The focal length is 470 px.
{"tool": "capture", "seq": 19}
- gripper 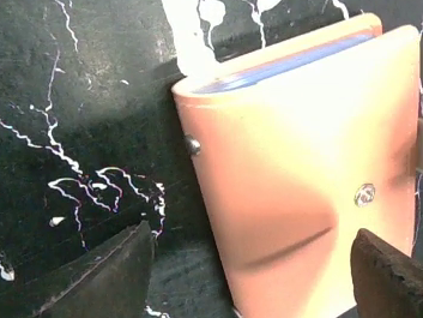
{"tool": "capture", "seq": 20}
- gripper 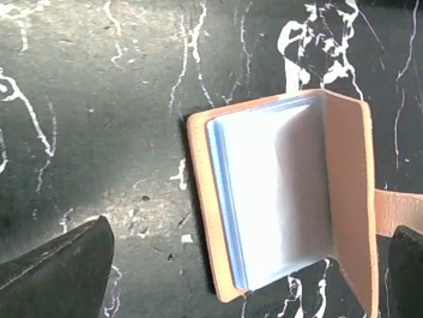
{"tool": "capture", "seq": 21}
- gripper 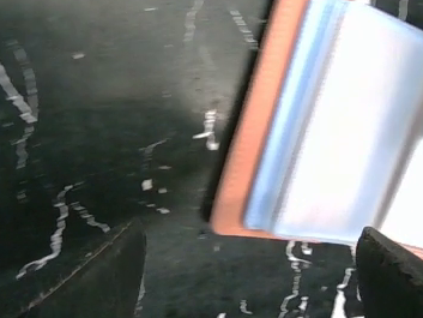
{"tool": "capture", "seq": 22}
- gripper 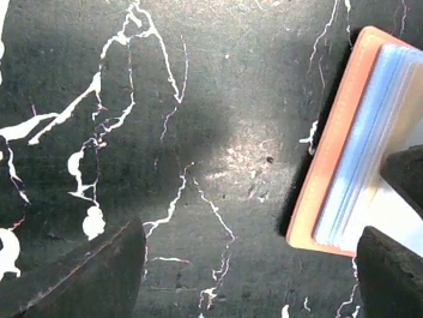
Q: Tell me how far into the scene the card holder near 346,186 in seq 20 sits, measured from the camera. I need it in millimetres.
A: 233 millimeters.
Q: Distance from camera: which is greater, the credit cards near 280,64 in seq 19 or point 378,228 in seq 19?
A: Point 378,228 in seq 19.
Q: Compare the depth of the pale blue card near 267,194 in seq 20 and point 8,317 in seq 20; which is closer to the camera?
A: Point 8,317 in seq 20.
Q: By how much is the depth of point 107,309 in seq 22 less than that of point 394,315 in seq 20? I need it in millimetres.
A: 218 millimeters.
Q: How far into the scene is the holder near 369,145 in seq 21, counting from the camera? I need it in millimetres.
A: 196 millimeters.
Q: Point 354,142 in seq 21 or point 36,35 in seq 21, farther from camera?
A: Point 354,142 in seq 21.
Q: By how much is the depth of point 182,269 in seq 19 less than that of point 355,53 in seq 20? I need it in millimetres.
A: 120 millimeters.
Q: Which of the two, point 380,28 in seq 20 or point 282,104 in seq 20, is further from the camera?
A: Point 380,28 in seq 20.
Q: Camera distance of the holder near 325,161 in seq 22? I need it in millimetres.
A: 211 millimeters.
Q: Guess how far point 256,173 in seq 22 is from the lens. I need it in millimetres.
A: 209 millimeters.
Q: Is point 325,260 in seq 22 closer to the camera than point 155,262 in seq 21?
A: No.
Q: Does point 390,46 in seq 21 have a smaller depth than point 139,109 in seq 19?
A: No.
